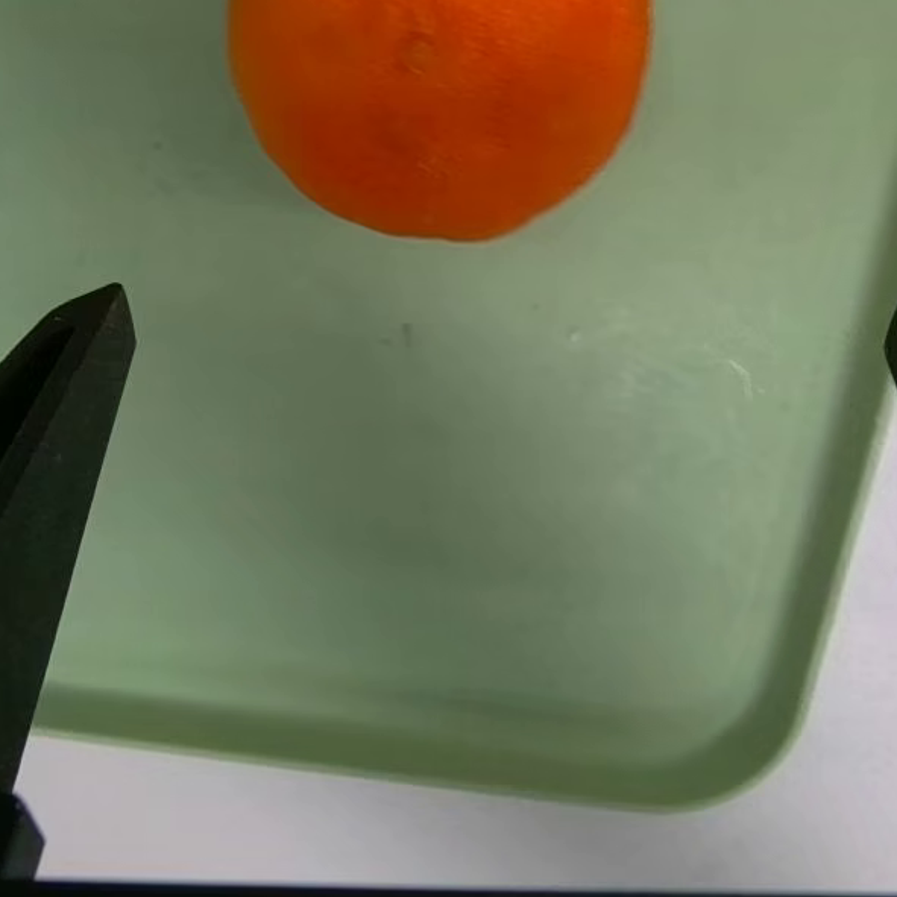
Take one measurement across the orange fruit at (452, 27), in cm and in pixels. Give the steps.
True size ≈ 6.4 cm
Edges: (229, 27), (648, 27)
Size in pixels = 648 - 229 = 419 px
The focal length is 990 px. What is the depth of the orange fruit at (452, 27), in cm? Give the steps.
Depth = focal length * true size / size in pixels = 990 * 6.4 / 419 = 15.1 cm
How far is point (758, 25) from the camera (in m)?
0.207
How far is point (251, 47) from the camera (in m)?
0.150
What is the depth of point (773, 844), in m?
0.268
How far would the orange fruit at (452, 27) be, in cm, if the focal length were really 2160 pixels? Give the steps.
Depth = focal length * true size / size in pixels = 2160 * 6.4 / 419 = 33.0 cm
